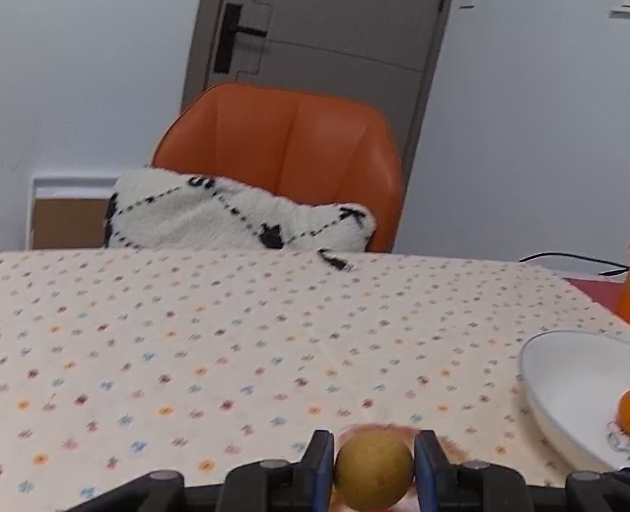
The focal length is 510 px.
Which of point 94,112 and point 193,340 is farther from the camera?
point 94,112

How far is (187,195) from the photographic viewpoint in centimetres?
84.8

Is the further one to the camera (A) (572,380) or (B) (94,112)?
(B) (94,112)

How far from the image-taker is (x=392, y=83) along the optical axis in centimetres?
179.5

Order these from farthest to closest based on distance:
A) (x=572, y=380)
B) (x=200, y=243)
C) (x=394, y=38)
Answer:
(x=394, y=38), (x=200, y=243), (x=572, y=380)

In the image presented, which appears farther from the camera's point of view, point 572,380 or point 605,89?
point 605,89

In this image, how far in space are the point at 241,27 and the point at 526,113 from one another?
0.94m

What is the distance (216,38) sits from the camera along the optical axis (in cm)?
153.7

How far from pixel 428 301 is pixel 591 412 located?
204 mm

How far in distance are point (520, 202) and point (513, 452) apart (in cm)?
122.1

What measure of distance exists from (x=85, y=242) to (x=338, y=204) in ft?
3.21

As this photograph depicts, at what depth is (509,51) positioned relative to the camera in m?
1.42

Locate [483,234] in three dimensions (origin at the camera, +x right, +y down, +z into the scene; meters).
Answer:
(0.525, -0.074, 1.521)

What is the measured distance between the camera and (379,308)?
45.3 centimetres

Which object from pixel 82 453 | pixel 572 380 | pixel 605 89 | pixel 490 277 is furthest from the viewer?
pixel 605 89

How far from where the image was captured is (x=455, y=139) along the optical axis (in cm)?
167.6

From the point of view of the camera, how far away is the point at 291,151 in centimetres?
99.8

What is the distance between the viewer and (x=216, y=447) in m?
0.25

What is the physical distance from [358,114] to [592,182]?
62.7 centimetres

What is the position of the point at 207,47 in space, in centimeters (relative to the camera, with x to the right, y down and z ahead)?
(-36.6, -69.2, 154.0)

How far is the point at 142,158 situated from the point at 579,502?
1709mm

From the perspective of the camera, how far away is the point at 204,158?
0.95m

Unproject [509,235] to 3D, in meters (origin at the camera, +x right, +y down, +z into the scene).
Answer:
(0.570, -0.070, 1.408)
